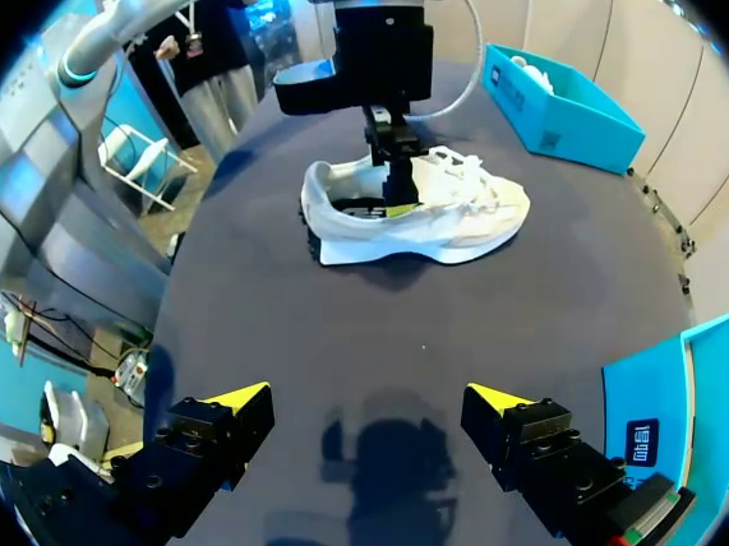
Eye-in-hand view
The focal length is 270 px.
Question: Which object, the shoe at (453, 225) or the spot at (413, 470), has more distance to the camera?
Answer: The shoe at (453, 225).

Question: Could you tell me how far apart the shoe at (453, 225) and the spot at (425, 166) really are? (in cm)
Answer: About 7.3 centimetres.

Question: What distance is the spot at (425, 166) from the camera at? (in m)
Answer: About 0.276 metres.

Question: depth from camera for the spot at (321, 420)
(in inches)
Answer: About 9.9 inches.

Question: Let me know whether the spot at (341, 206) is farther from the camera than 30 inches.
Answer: No.

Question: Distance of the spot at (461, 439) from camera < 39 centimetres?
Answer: Yes.

